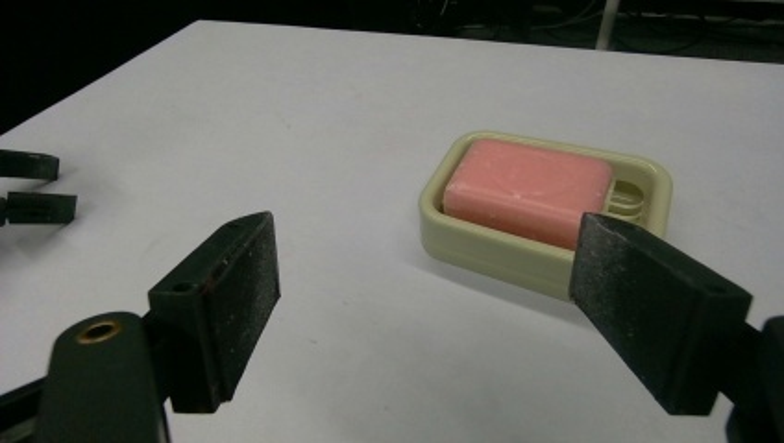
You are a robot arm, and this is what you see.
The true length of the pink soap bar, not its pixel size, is 2.9 inches.
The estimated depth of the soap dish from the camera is 8.0 inches.
